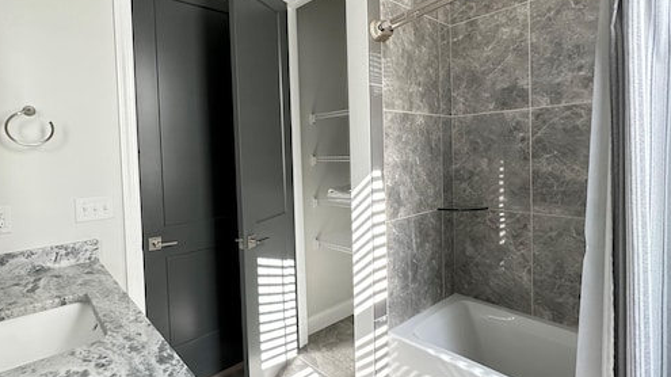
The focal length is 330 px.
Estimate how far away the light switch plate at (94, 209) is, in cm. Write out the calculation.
Edges: (74, 211), (113, 207)
Actual size ≈ 18.2 cm
Size in pixels = √((113 - 74)² + (211 - 207)²) = 39 px
Distance from the camera = focal length × actual size / size in pixels = 330 × 18.2 / 39 = 154.0 cm
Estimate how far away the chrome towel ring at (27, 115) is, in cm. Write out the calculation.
Edges: (1, 127), (55, 127)
Actual size ≈ 21.6 cm
Size in pixels = 55 - 1 = 54 px
Distance from the camera = focal length × actual size / size in pixels = 330 × 21.6 / 54 = 132.0 cm
